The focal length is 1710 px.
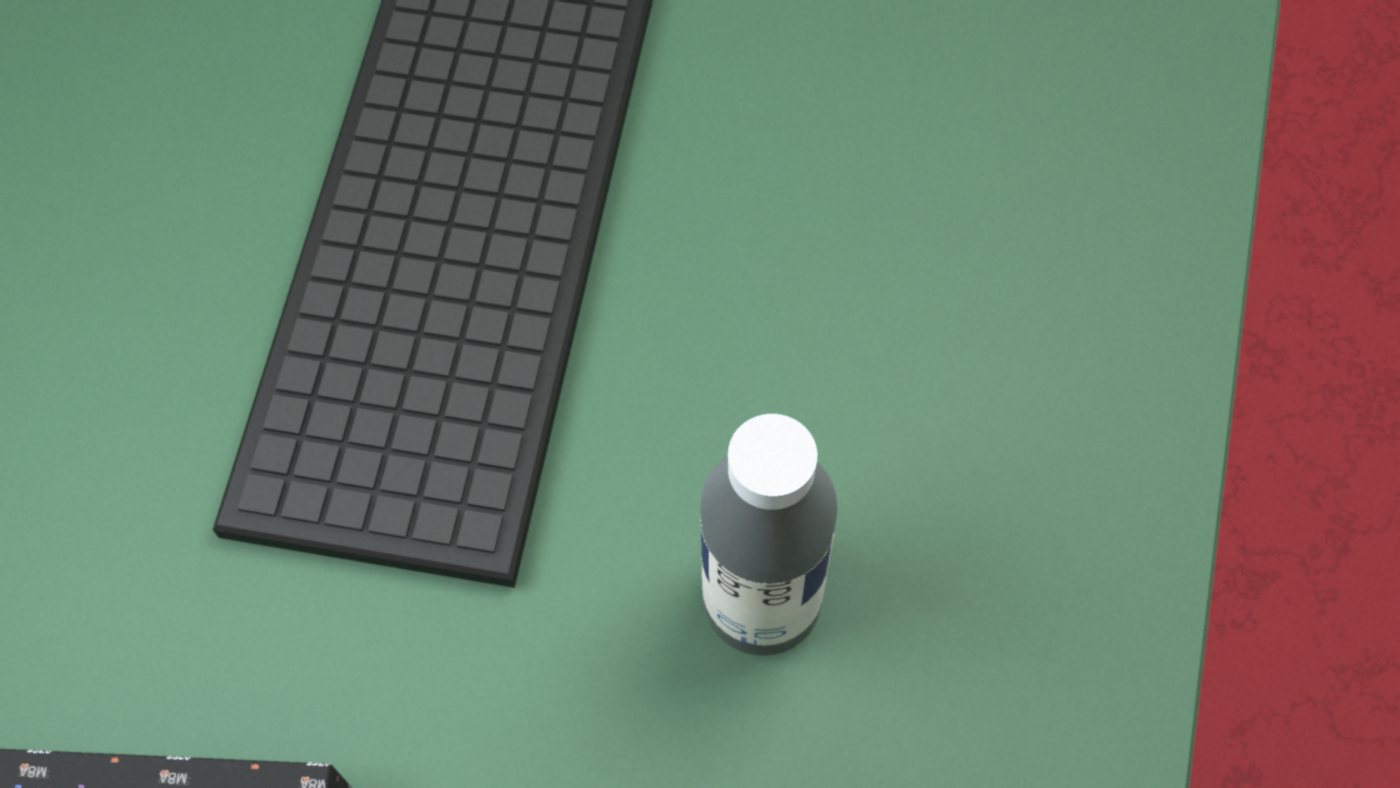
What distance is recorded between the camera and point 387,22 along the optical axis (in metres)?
0.831

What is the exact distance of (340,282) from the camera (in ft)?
2.523

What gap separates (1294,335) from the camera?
1.802m

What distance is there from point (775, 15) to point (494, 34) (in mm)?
139

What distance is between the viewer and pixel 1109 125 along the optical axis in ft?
2.683

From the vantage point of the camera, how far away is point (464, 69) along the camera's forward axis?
32.08 inches

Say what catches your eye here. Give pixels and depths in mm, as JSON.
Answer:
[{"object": "bottle", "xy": [766, 537], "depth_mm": 599}]

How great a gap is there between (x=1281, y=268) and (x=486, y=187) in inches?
50.25

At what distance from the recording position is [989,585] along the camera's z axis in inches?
28.35

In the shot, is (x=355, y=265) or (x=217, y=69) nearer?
(x=355, y=265)

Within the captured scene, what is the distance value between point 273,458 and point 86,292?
0.136 m

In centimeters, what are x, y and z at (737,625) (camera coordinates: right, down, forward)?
(1.5, 9.2, 67.9)

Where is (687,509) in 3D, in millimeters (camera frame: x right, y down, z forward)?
(-5, 50, 736)

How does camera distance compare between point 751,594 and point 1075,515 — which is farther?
point 1075,515

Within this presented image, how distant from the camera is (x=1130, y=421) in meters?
0.752

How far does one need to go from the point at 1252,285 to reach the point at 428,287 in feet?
4.209

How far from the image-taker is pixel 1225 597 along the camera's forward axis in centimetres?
168.0

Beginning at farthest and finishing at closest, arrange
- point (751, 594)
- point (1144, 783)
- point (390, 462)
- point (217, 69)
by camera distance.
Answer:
point (217, 69) → point (390, 462) → point (1144, 783) → point (751, 594)
